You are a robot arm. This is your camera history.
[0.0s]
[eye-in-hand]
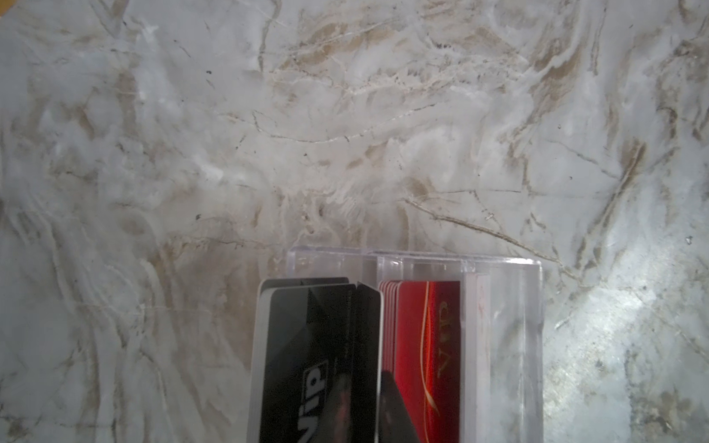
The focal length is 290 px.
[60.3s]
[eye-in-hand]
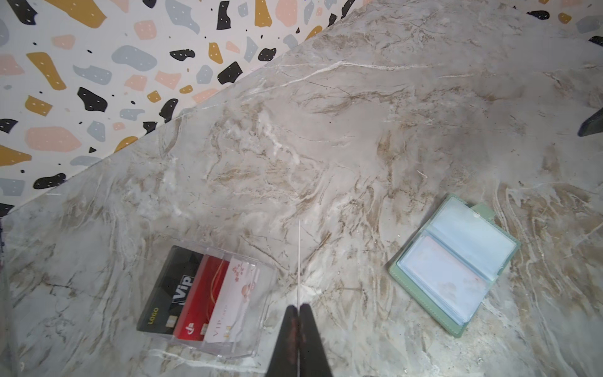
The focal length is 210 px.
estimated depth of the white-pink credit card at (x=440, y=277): 28 centimetres
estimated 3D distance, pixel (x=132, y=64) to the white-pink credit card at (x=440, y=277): 56 centimetres
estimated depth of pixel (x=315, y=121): 41 centimetres
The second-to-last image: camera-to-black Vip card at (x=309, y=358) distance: 10 centimetres
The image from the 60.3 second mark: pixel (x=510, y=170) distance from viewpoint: 34 centimetres
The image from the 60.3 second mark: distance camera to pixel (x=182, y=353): 27 centimetres
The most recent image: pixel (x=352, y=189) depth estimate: 34 centimetres
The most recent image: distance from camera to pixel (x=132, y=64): 36 centimetres
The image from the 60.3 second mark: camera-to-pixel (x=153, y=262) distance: 32 centimetres
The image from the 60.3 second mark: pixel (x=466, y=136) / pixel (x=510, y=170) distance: 8 centimetres
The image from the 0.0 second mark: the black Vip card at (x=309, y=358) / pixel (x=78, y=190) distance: 19 centimetres
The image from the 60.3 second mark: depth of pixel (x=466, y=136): 37 centimetres
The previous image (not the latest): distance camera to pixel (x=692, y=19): 17 centimetres
